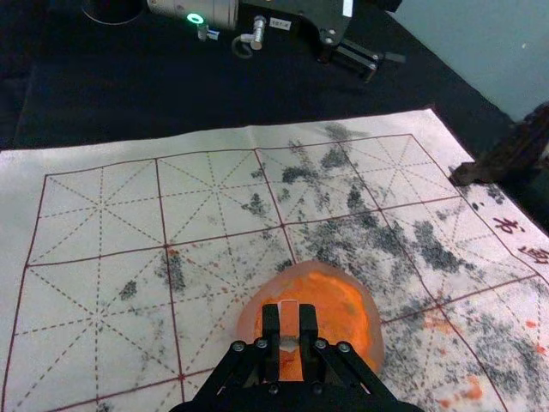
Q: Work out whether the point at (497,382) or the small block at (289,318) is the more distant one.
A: point at (497,382)
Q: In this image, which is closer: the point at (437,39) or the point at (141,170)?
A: point at (141,170)
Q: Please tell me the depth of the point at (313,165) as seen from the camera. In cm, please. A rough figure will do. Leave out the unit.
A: 35
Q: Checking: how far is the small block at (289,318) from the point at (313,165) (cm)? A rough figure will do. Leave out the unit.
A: 22
